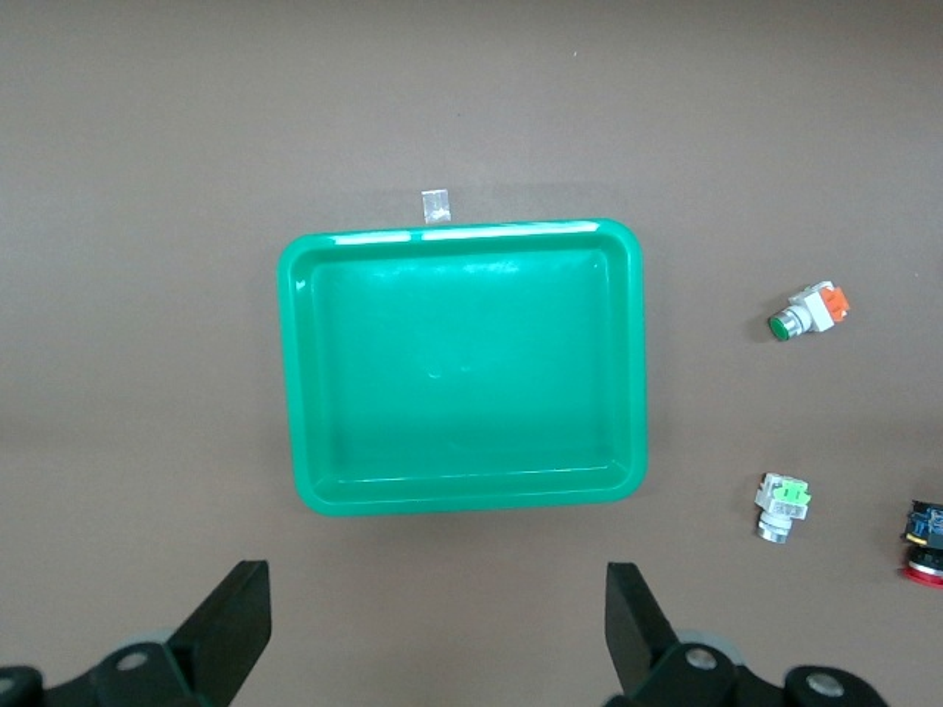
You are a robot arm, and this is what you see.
Can the hand, opened 0.2 metres, get around the green tray seen at 466,360? Format: JSON
Answer: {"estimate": false}
